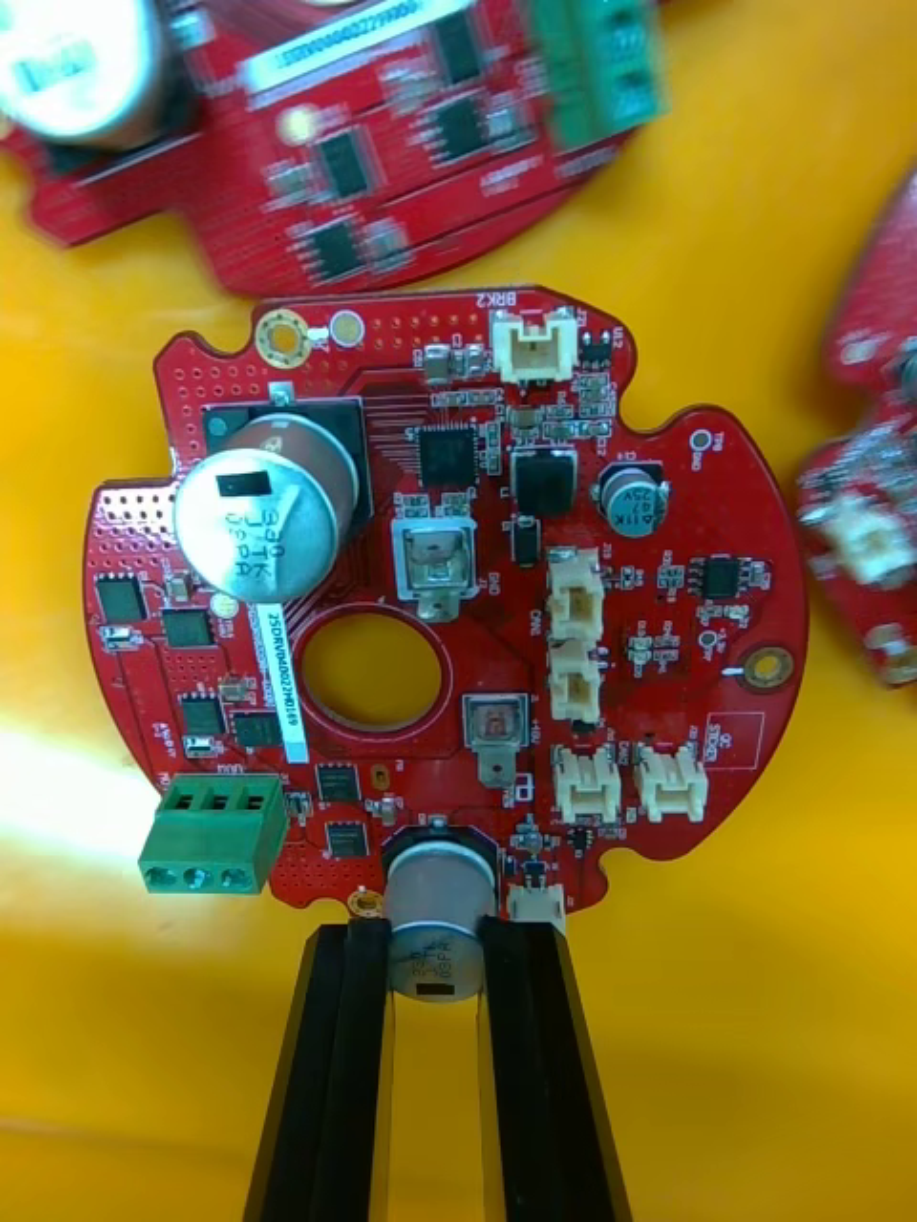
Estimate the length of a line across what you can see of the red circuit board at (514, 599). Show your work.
Actual size ≈ 9.3 cm
Edge pixels: (85, 599), (805, 599)
Size in the image = 805 − 85 = 720 px
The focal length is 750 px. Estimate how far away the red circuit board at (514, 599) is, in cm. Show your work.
Depth = focal length × actual size ÷ size in the image = 750 × 9.3 ÷ 720 = 9.7 cm
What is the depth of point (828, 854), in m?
0.120
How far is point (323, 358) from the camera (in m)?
0.086
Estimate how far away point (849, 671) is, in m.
0.110
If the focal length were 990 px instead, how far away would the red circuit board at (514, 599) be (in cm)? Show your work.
Depth = focal length × actual size ÷ size in the image = 990 × 9.3 ÷ 720 = 12.8 cm
